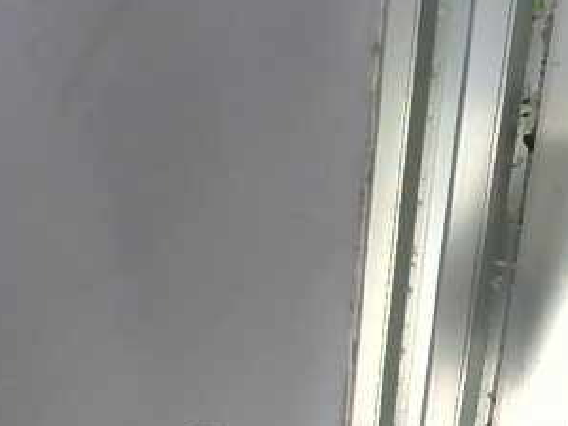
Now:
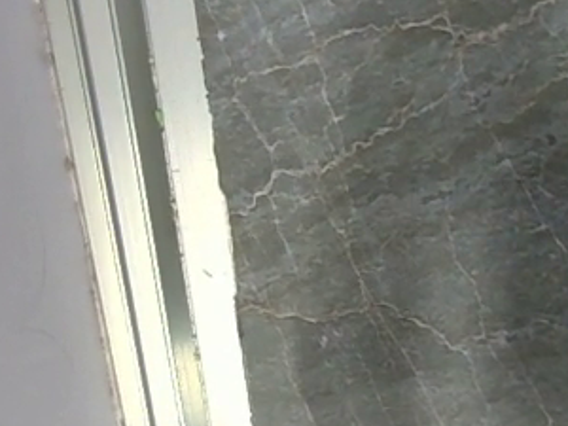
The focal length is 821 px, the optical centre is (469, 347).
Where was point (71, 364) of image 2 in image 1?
[326, 268]
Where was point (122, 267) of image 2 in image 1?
[405, 174]
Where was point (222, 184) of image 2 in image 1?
out of view
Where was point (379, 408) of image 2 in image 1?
out of view
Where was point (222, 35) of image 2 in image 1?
out of view
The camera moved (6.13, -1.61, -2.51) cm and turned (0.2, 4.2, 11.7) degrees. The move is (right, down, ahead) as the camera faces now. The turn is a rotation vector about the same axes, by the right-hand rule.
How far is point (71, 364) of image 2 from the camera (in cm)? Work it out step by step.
Match in image 1: (326, 268)
Lens distortion: small
Corrected for the turn = (326, 268) rotated by (-0.2, -4.2, -11.7) degrees = (250, 307)
Parallax in x = 250 − 71 = 179 px
Pixels from centre = 250 − 469 = -219 px
Depth = (focal length × move right − pixels from centre × move ahead) ÷ parallax = (821 × 6.13 − (-219) × (-2.51)) ÷ 179 = (5032.73 − 549.69) ÷ 179 = 4483.04 ÷ 179 = 25.0 cm
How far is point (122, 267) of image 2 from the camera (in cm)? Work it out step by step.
Match in image 1: (405, 174)
Lens distortion: small
Corrected for the turn = (405, 174) rotated by (-0.2, -4.2, -11.7) degrees = (311, 198)
Parallax in x = 311 − 122 = 189 px
Pixels from centre = 311 − 469 = -158 px
Depth = (focal length × move right − pixels from centre × move ahead) ÷ parallax = (821 × 6.13 − (-158) × (-2.51)) ÷ 189 = (5032.73 − 396.58) ÷ 189 = 4636.15 ÷ 189 = 24.5 cm
